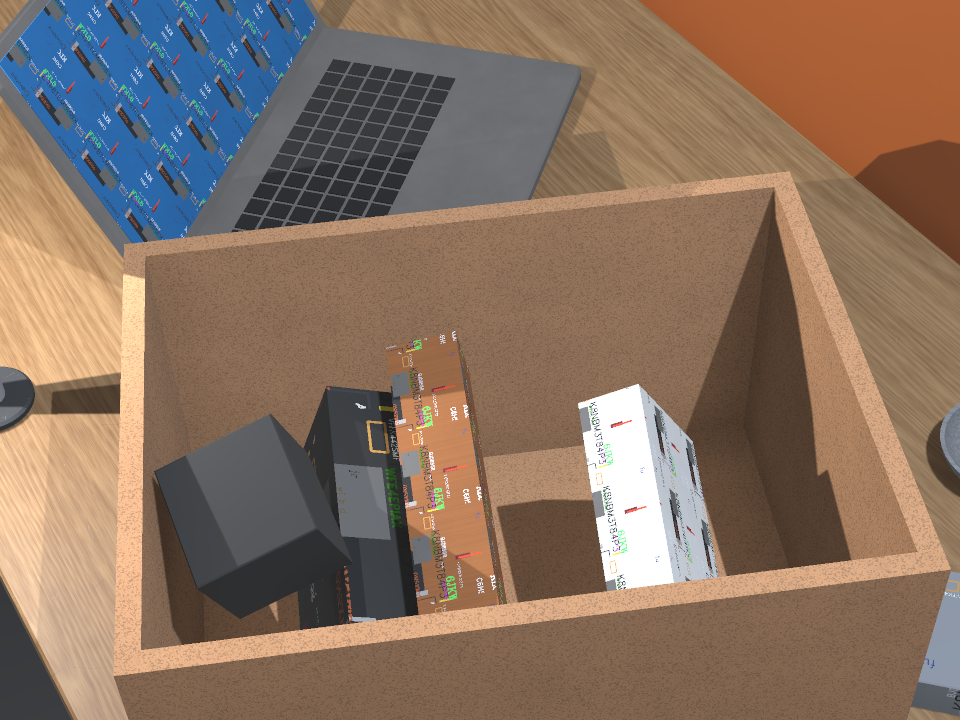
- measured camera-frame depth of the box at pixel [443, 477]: 924 mm
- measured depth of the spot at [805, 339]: 964 mm
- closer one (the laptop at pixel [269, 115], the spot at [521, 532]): The spot at [521, 532]
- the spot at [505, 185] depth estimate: 1322 mm
